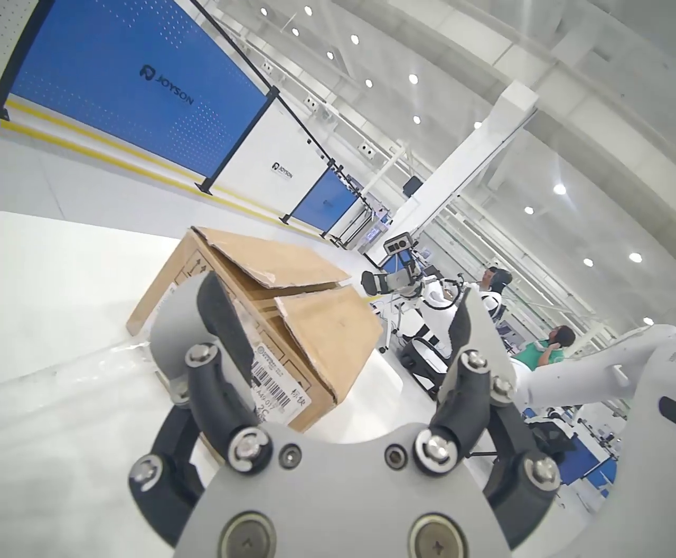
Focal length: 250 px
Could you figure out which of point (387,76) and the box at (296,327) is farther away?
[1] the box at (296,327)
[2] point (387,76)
[2] point (387,76)
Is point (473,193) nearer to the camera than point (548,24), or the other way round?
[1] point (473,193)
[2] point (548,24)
[2] point (548,24)
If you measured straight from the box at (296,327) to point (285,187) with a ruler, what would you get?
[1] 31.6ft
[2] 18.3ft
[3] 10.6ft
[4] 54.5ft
[3] 10.6ft
